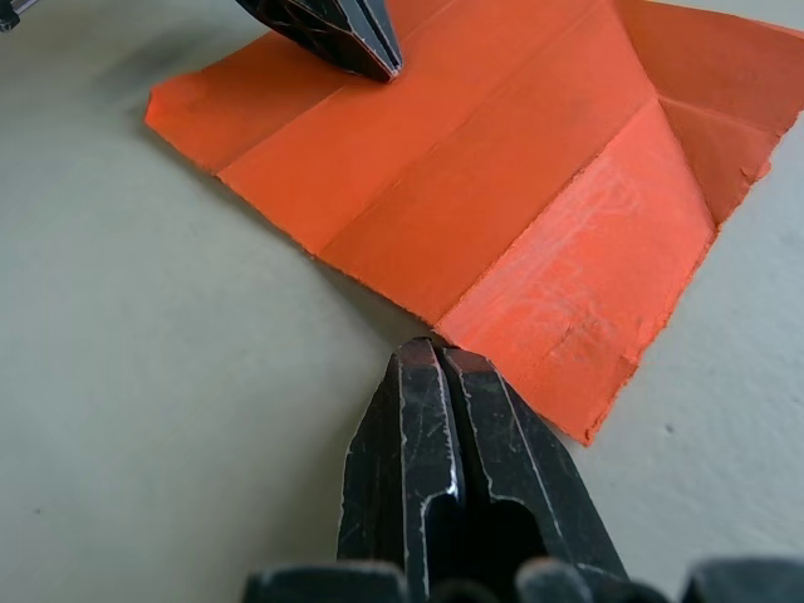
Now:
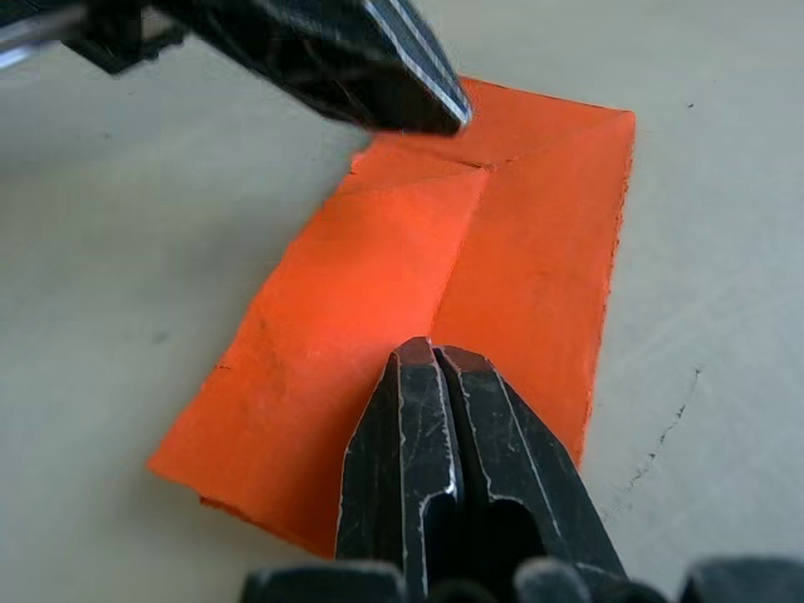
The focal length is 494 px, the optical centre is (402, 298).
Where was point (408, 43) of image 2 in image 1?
moved
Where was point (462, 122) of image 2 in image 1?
moved
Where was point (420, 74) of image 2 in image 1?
moved
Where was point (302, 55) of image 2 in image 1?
moved
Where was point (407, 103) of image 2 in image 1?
moved
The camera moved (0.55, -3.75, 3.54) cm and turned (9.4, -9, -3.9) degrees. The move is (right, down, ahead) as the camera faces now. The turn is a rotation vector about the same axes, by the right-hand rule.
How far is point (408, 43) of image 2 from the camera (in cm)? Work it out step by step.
Same point in image 1: it moved, so can't triangulate
Estimated depth ≈ 9.1 cm
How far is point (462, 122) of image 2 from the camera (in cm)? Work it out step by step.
Same point in image 1: it moved, so can't triangulate
Estimated depth ≈ 9.9 cm
